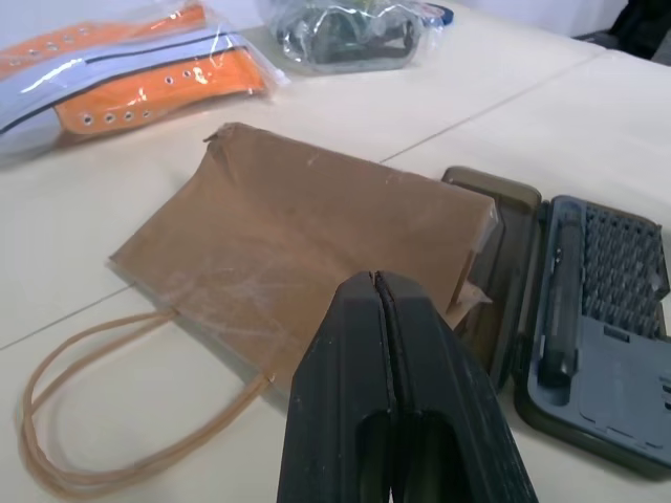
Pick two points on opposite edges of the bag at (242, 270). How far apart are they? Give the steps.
Physical size ≈ 21.7 cm
Opposite edges: (25, 391), (417, 175)
Size in pixels = √((417 − 25)² + (391 − 175)²) = 448 px
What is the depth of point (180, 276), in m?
0.243
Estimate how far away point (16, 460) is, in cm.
17.2
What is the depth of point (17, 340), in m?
0.213
